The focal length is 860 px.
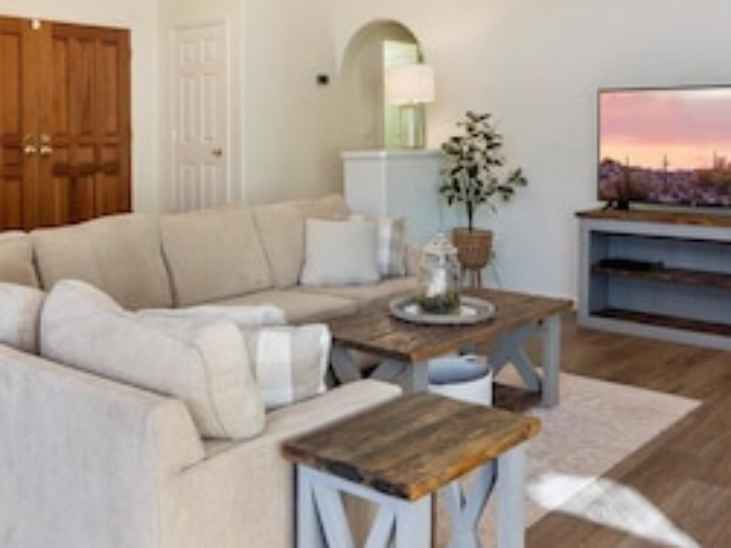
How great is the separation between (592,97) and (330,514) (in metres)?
4.61

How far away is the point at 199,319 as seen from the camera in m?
2.21

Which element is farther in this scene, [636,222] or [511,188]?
[511,188]

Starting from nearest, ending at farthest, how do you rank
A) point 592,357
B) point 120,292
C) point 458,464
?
point 458,464, point 120,292, point 592,357

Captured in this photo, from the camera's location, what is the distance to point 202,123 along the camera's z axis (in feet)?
22.9

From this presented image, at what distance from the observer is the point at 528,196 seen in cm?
642

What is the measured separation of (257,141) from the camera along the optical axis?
675 cm

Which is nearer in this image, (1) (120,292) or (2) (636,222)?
(1) (120,292)

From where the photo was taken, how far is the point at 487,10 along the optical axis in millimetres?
6362

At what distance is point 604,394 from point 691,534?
143 cm

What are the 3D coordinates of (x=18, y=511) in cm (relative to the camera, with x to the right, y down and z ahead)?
(-86, 57, 224)

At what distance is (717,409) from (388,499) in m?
2.85

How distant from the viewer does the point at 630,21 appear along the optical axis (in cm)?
569

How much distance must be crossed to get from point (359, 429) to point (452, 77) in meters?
4.96

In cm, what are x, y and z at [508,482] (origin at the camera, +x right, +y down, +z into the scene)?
(34, 49, 218)

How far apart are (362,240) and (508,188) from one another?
2047mm

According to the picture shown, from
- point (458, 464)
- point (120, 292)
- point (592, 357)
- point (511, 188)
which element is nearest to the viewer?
point (458, 464)

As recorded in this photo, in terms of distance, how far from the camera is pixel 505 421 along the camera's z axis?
2165 mm

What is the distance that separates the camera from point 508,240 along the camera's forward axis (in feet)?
21.6

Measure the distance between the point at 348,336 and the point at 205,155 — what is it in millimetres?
3836

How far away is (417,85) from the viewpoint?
6.57 meters

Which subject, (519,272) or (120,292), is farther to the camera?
(519,272)

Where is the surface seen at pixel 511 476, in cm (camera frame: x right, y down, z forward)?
(35, 47, 218)
